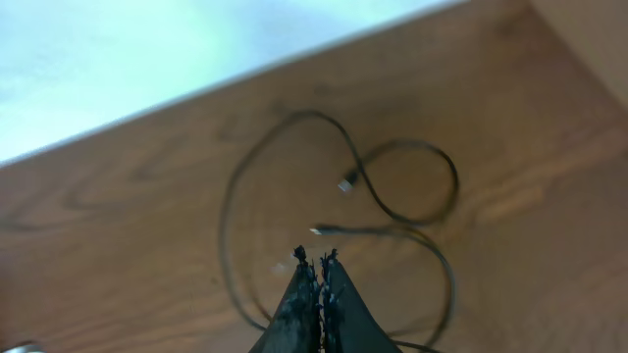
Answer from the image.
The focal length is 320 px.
range the spot at pixel (396, 65) to the spot at pixel (46, 217) (cm)	58.8
depth reading for the spot at pixel (396, 65) (cm)	52.2
lens-to-spot at pixel (413, 193) distance (cm)	44.1
distance camera to the spot at pixel (307, 313) (cm)	7.0
the spot at pixel (413, 193)–the spot at pixel (303, 229) distance (cm)	16.0
